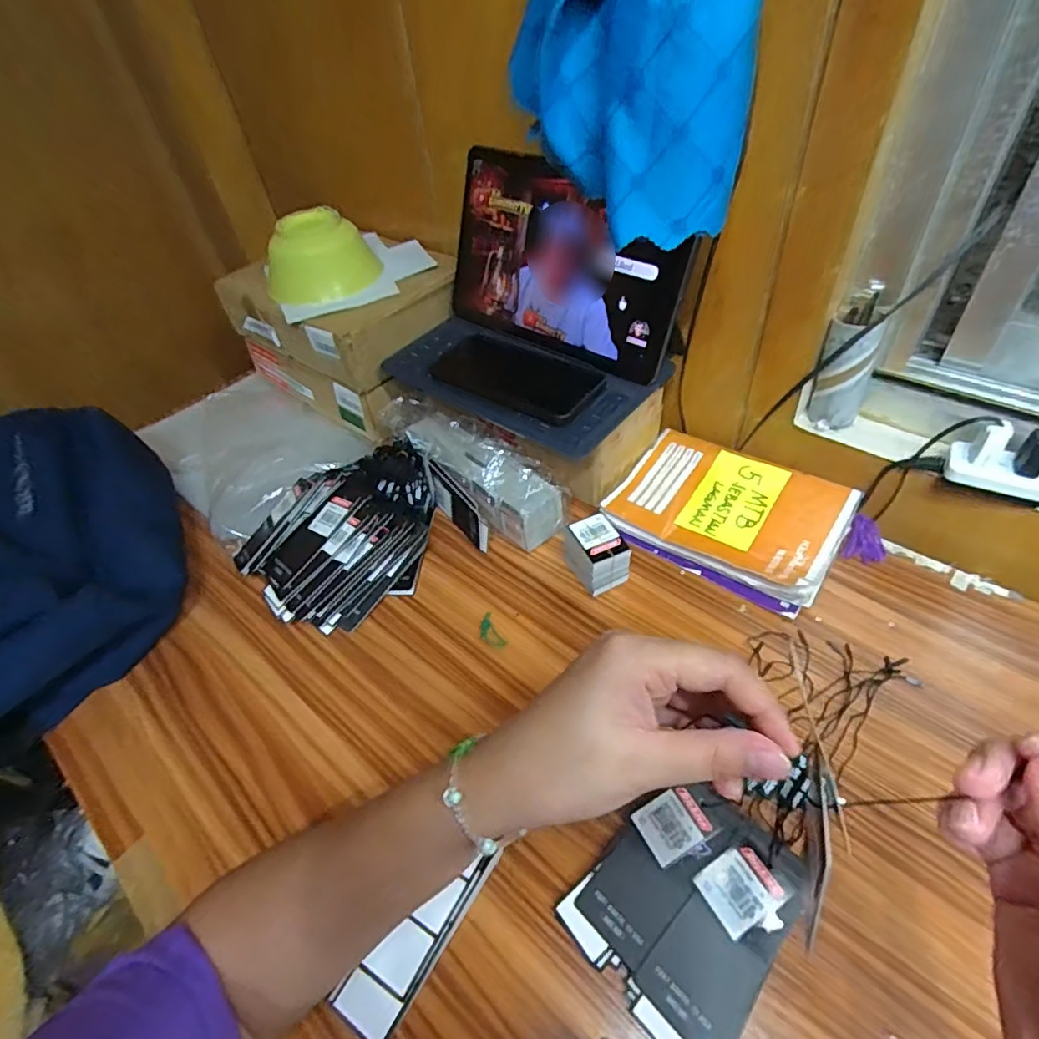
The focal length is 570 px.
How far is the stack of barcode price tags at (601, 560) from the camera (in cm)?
52.5
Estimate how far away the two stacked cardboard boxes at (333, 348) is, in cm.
73.7
